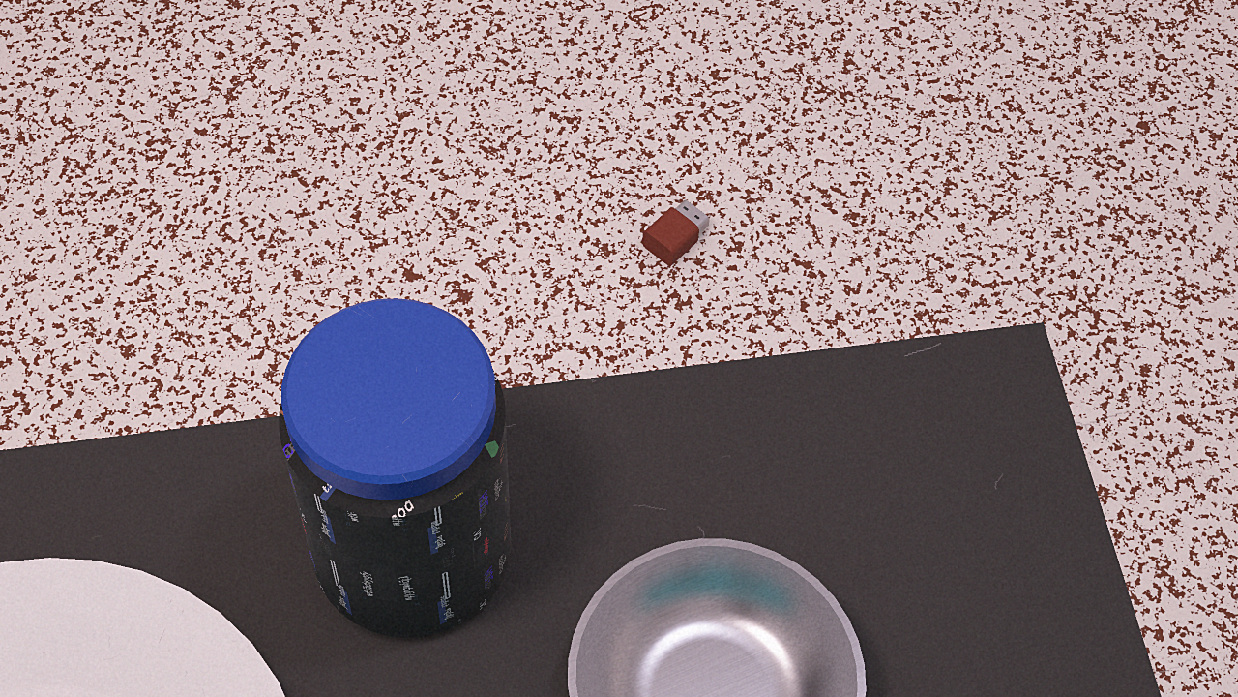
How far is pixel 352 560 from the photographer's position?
0.65m

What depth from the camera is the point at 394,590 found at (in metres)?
0.67

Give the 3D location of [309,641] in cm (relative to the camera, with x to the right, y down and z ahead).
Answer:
(-11.4, 10.8, 70.7)

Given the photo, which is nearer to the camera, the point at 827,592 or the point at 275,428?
the point at 827,592

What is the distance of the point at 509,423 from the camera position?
756mm

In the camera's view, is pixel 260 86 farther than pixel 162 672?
Yes

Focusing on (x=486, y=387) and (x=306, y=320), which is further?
(x=306, y=320)

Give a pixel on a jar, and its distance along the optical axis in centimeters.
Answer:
(398,465), 60.3 centimeters

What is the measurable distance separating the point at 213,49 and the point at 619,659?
0.34 m

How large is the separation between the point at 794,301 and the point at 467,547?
0.20 m

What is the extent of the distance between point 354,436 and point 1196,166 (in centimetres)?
41.7

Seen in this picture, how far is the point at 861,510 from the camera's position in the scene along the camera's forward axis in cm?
74.1

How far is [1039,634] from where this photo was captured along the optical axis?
71.7 cm

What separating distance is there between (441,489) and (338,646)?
0.392 feet

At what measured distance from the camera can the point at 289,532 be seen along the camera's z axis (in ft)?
2.39

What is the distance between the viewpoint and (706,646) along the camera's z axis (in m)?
0.71

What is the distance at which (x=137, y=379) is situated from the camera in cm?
76.2

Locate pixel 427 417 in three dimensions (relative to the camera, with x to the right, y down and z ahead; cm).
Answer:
(-6.1, 2.2, 61.2)
